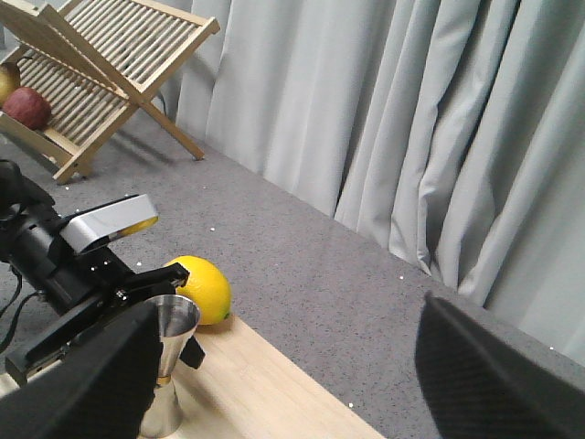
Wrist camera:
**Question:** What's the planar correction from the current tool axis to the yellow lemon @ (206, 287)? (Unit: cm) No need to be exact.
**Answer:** 9 cm left, then 16 cm down.

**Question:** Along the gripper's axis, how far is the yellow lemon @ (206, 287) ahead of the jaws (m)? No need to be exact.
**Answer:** 0.30 m.

